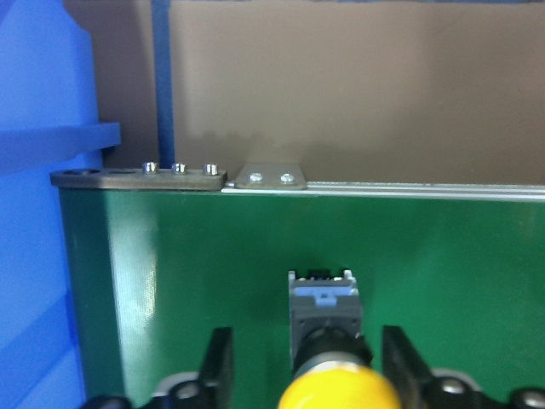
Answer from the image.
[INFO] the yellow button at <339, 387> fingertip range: 5 centimeters
